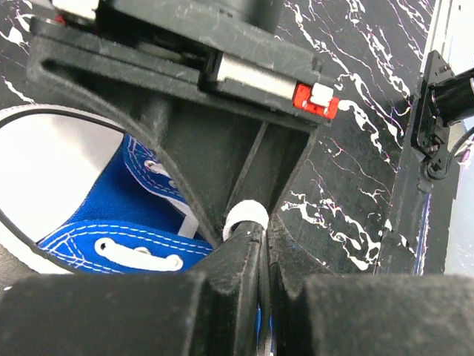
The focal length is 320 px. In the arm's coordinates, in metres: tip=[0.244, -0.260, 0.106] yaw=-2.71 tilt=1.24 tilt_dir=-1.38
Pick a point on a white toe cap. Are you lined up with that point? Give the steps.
White toe cap: at (29, 174)
Where the gripper would land if lowered straight down: (188, 237)
Offset right in the picture ≈ -0.094 m
Offset up in the picture ≈ 0.019 m
Picture right, in the arm's axes = (cos(yaw), sin(yaw)) = (cos(-2.71), sin(-2.71)) = (-0.908, -0.418)
Picture up, in the arm's axes = (-sin(yaw), cos(yaw)) = (0.418, -0.908)
Move = offset right × picture right + offset up × picture up = -0.094 × (-0.908, -0.418) + 0.019 × (0.418, -0.908) = (0.093, 0.022) m
Target = tip + move = (0.244, -0.260) + (0.093, 0.022) = (0.337, -0.238) m
Length of the move = √(0.093² + 0.022²) = 0.096 m
Lined up (within 0.02 m)? 0.096 ≥ 0.02, so no
